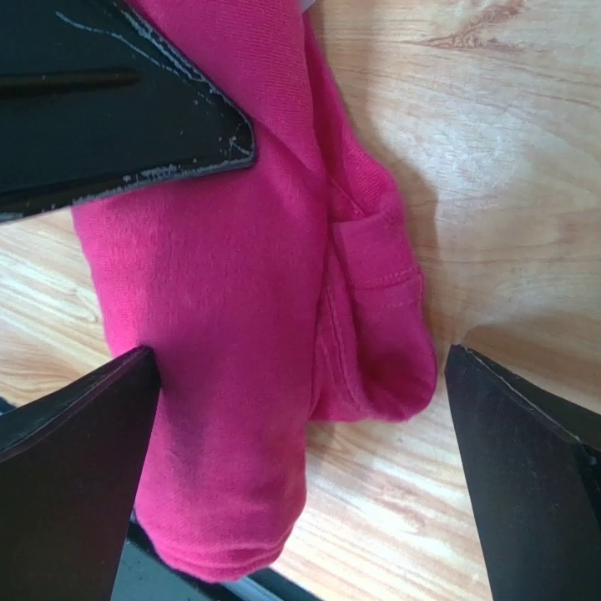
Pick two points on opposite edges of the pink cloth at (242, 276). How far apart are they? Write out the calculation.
Actual span ~ 8.8 cm
Edge pixels: (101, 307), (408, 242)
Span in the image = sqrt((408 - 101)**2 + (307 - 242)**2) = 314 px
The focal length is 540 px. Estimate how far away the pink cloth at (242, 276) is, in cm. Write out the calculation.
Distance from the camera = focal length * actual span / span in the image = 540 * 8.8 / 314 = 15.1 cm
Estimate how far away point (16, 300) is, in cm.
28.4
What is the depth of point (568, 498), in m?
0.08
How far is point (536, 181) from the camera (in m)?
0.13
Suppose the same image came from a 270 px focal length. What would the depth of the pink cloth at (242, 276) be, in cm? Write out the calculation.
Distance from the camera = focal length * actual span / span in the image = 270 * 8.8 / 314 = 7.6 cm
